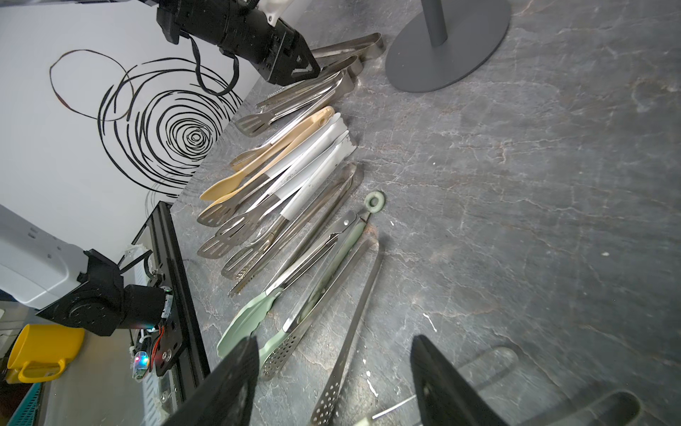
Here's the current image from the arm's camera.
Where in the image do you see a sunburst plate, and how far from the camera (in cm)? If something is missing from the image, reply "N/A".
N/A
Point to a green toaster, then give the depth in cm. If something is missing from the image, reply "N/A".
N/A
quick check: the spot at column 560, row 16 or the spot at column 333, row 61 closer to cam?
the spot at column 560, row 16
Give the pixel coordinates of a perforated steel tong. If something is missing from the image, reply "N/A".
column 353, row 324
